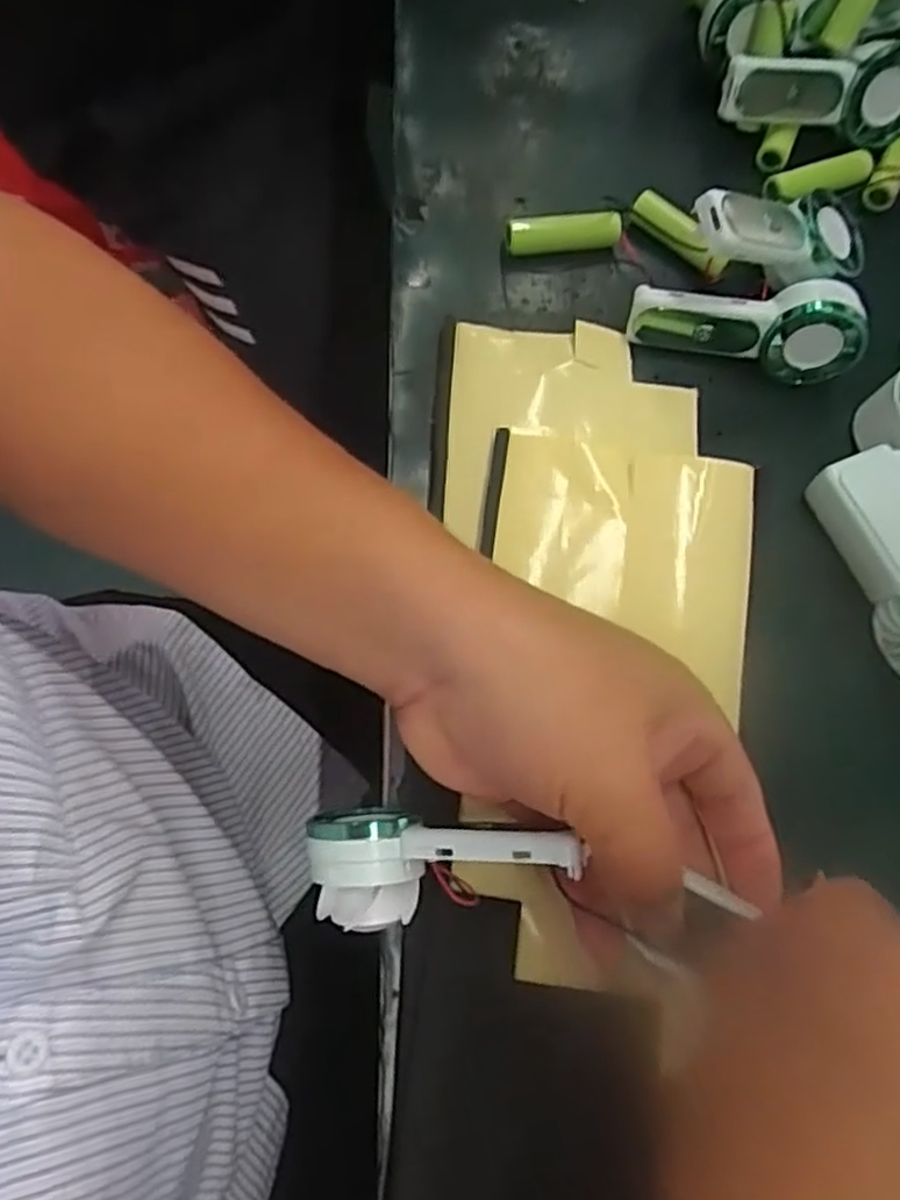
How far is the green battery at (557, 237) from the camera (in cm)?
35.5
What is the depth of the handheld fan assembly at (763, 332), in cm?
33.7
